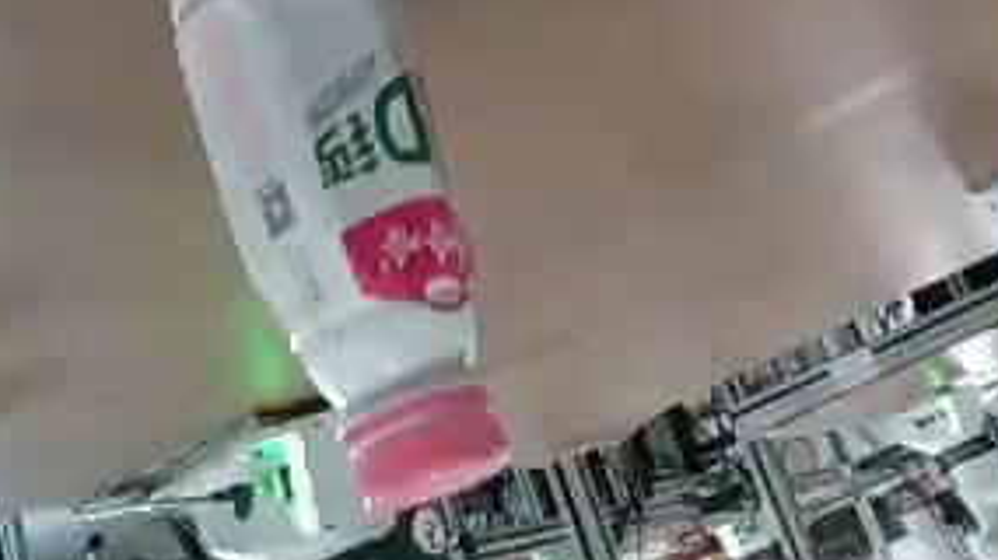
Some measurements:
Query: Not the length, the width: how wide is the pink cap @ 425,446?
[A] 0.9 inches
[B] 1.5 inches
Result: [B]
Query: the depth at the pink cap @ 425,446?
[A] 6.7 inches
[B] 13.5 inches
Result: [B]
